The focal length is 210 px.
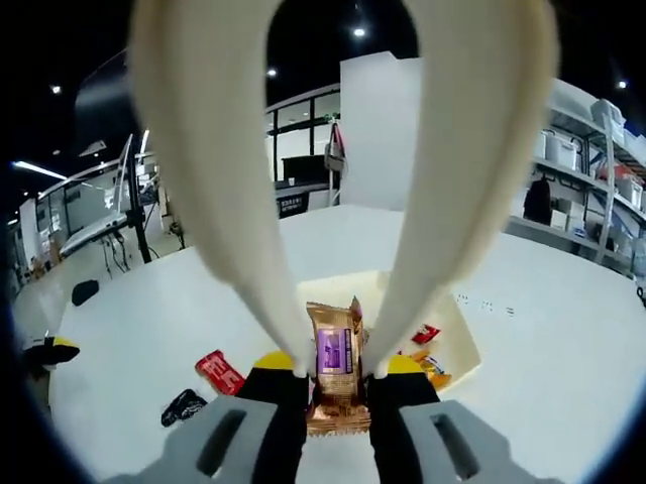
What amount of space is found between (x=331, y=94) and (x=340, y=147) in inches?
59.00

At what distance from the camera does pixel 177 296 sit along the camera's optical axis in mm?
276

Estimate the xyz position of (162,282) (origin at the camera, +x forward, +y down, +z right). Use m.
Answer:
(0.312, 0.057, -0.339)

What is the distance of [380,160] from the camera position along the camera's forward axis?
2293 millimetres

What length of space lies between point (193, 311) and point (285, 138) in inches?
157.63

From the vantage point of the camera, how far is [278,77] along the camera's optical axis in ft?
8.302

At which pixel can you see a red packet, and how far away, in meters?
(220, 371), 0.149 meters

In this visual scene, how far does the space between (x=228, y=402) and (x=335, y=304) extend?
21.1cm

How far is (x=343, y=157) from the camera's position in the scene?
2.354m

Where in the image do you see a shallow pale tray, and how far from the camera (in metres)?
(459,348), 0.168 metres

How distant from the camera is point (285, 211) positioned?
210.6 cm

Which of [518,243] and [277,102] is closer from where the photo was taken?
[518,243]

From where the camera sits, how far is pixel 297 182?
7.471 feet

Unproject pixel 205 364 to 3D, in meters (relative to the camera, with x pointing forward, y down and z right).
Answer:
(0.154, 0.105, -0.123)

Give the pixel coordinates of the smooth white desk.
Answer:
[151,314]

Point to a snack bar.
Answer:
(336, 378)

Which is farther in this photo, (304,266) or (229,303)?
(304,266)

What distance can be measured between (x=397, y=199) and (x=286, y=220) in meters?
1.969

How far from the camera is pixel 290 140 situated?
11.312 feet

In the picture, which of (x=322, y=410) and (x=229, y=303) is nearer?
(x=322, y=410)

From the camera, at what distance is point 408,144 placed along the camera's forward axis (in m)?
2.109
